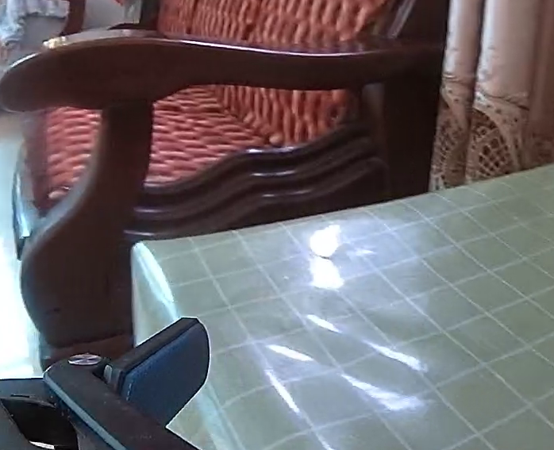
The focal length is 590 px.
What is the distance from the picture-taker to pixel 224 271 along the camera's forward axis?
0.39 m

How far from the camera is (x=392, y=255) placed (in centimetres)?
40.2

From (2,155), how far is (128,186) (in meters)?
1.49

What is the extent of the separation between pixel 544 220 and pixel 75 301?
0.56 metres

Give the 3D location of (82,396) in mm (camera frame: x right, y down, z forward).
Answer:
(-32, 27, 88)

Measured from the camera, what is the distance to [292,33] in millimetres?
1027

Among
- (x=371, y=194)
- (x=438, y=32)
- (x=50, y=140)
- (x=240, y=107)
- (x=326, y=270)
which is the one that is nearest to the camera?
(x=326, y=270)

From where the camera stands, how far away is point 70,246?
696 mm

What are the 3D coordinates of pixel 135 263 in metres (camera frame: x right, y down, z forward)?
(-0.103, 0.028, 0.421)

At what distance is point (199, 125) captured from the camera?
1.16m

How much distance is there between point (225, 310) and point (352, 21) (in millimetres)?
631

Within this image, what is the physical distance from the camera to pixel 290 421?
0.886 ft

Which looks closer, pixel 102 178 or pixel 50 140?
pixel 102 178

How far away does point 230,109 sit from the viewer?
1337 millimetres

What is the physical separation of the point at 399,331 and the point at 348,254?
87 millimetres

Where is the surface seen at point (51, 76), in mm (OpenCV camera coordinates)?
(-243, -148, 579)

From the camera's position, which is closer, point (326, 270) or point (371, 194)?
point (326, 270)

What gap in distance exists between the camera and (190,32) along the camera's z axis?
1656mm

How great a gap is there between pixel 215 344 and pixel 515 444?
16.6cm

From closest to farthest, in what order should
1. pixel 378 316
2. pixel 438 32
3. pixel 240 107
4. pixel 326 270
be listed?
pixel 378 316 < pixel 326 270 < pixel 438 32 < pixel 240 107

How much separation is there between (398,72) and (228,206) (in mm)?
283

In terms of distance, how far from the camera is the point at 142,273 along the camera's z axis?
0.40 metres

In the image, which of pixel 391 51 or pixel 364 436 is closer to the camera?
pixel 364 436
